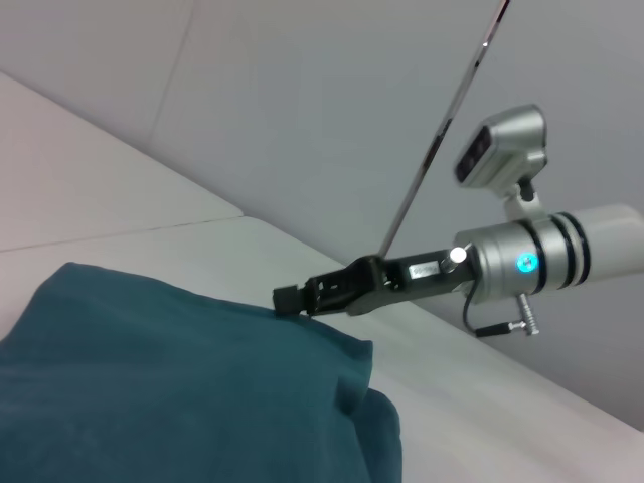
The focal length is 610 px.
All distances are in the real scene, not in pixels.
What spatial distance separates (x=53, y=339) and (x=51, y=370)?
0.033 m

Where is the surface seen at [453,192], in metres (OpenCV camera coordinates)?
(0.164, -0.063, 0.731)

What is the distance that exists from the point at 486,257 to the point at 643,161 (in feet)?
1.022

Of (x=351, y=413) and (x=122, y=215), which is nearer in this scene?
(x=351, y=413)

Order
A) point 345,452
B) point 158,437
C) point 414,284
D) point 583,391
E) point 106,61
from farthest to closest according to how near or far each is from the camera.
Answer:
point 106,61 > point 583,391 > point 414,284 > point 345,452 > point 158,437

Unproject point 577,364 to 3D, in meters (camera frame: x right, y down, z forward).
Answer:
(0.306, 0.139, 0.724)

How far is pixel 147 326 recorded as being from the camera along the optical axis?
0.428 metres

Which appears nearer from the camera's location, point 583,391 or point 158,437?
point 158,437

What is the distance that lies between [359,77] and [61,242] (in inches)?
16.05

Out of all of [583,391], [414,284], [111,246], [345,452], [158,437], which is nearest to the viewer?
[158,437]

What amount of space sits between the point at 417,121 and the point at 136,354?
1.531ft

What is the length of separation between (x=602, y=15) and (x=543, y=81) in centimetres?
8.3

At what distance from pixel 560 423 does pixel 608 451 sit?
49 millimetres

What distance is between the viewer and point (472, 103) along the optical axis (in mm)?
704

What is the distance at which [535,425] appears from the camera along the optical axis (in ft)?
1.934

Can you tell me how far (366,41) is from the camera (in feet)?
2.443

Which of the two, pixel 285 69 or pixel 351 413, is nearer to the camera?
pixel 351 413

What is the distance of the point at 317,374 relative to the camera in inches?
17.47

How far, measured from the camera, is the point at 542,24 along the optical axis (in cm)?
66.3

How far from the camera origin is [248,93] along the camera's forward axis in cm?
82.7

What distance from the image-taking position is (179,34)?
858mm

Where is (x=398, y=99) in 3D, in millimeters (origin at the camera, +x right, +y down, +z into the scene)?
(101, -177, 739)

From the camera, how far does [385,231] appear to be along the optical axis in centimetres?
77.8
